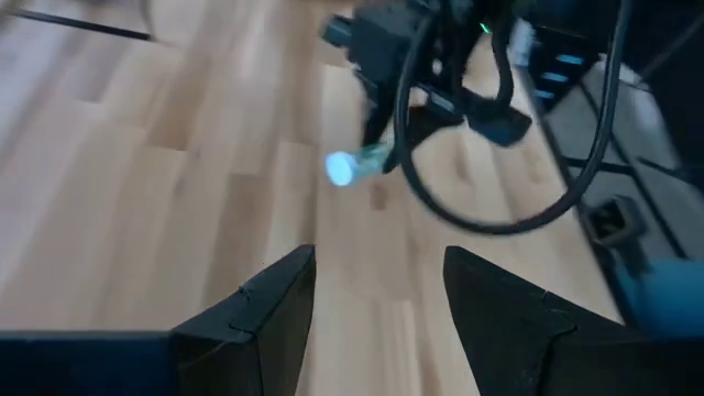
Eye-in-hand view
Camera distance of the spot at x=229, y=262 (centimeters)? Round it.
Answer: approximately 30 centimeters
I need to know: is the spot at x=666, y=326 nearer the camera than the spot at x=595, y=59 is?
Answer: yep
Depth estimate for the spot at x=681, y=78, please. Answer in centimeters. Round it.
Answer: approximately 231 centimeters
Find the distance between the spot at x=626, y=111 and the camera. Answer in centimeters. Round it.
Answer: approximately 237 centimeters
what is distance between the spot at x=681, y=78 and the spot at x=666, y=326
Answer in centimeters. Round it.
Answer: approximately 282 centimeters
